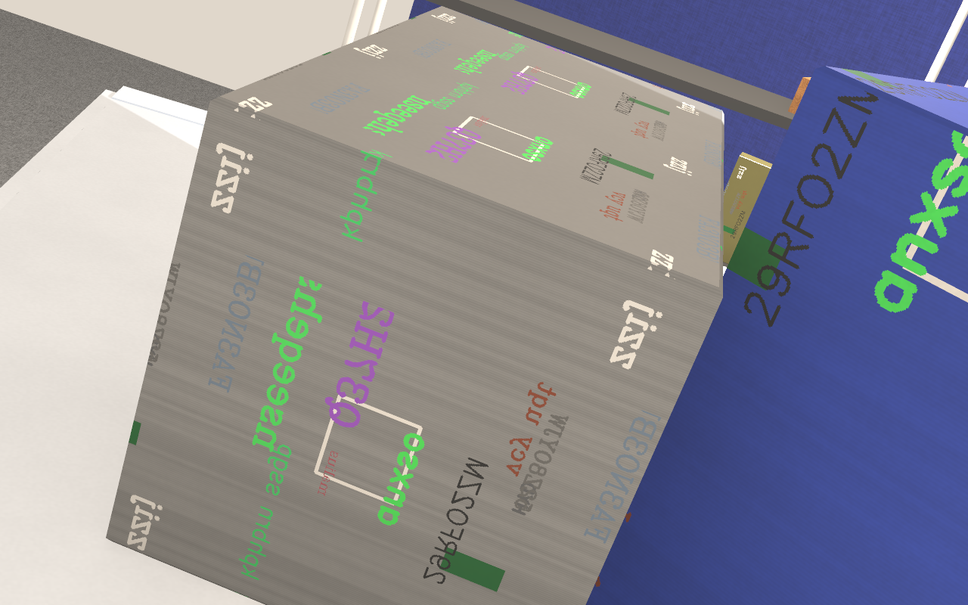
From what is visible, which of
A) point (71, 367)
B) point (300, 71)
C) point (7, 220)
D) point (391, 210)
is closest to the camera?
point (391, 210)

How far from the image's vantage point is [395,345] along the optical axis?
151 mm

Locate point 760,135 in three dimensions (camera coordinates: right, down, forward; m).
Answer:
(0.957, -0.577, 4.000)

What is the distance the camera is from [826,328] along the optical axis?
161mm

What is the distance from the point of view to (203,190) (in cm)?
14.9

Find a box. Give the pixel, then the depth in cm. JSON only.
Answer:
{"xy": [424, 323], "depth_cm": 14.9}

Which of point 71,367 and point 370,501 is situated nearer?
point 370,501

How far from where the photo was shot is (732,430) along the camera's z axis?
17.2 cm

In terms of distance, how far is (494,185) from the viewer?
149 mm

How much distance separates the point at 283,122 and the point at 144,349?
0.095 meters

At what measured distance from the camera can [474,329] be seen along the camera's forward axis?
0.487ft

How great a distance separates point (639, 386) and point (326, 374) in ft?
0.137

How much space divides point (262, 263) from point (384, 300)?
0.055 ft

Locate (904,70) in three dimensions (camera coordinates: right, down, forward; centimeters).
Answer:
(130.7, -72.1, 359.5)

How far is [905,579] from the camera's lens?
0.157m

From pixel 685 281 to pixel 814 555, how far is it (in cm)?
5.1

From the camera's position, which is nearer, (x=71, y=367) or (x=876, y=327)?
(x=876, y=327)

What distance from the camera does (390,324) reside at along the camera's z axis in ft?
0.494
